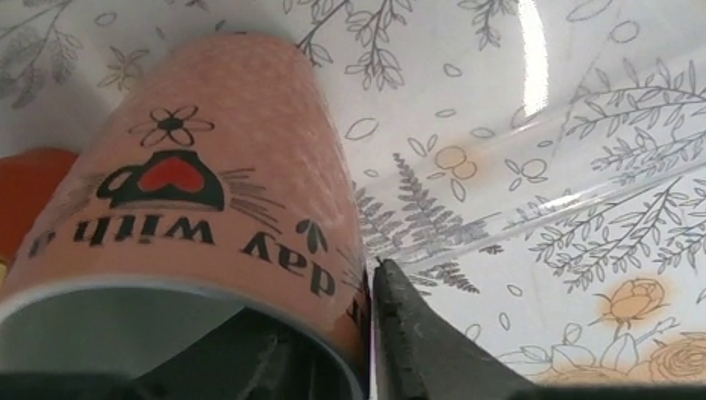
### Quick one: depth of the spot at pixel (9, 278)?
4 in or so.

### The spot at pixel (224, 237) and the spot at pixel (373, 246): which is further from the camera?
The spot at pixel (373, 246) is the more distant one.

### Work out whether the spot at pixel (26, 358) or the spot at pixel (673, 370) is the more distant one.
The spot at pixel (673, 370), it's more distant.

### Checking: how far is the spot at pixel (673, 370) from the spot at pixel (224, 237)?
Looks like 8 in.

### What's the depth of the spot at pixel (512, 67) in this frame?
The spot at pixel (512, 67) sits about 7 in away.

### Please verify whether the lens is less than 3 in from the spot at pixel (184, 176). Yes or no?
No

